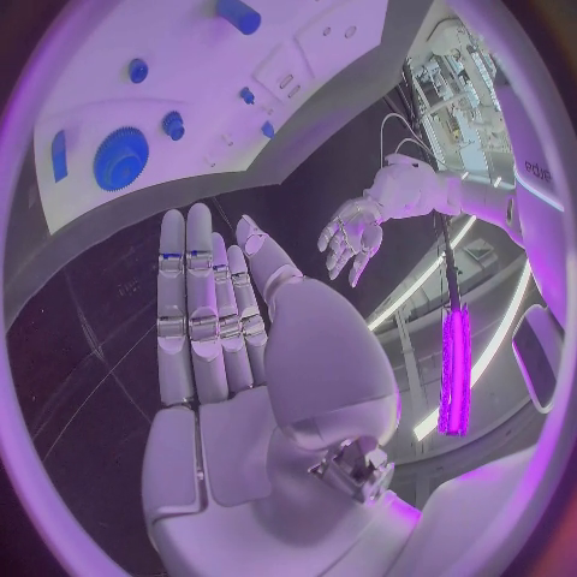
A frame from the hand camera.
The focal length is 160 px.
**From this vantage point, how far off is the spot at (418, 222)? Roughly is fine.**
98 centimeters or so.

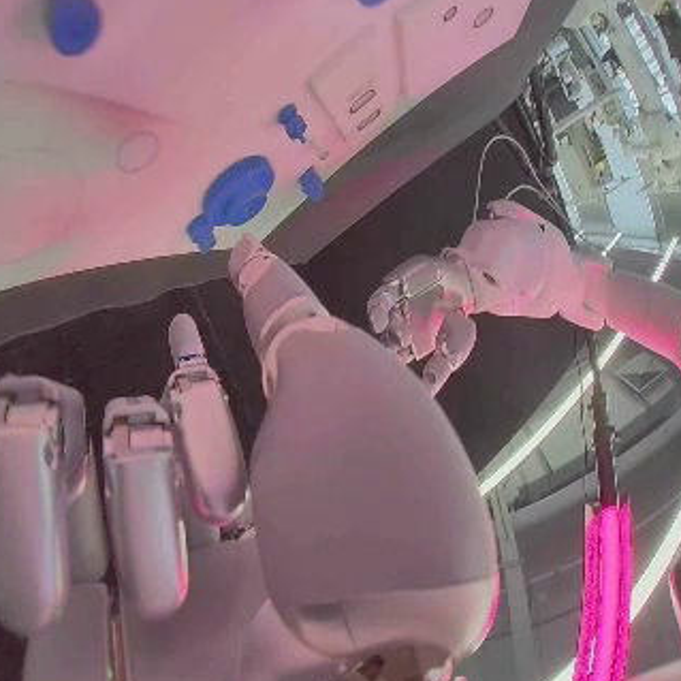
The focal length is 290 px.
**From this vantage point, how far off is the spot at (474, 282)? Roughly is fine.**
30 centimeters or so.

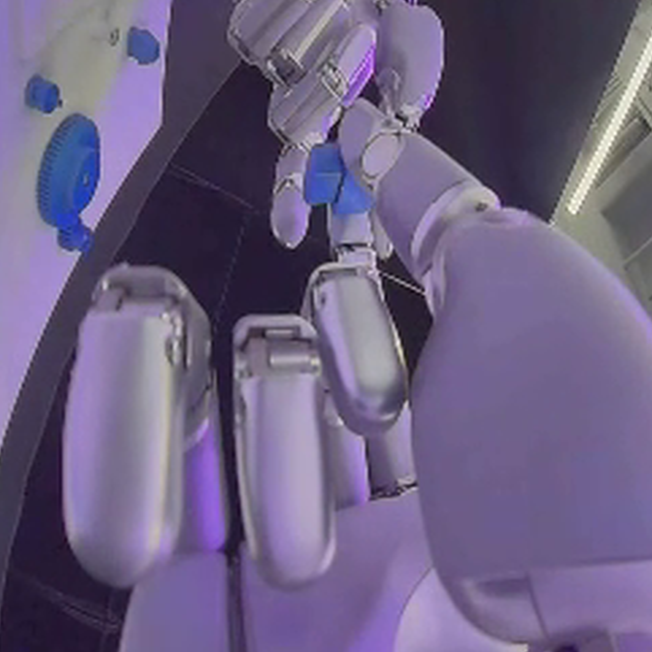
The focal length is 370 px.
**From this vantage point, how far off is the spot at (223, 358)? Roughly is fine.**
85 centimeters or so.

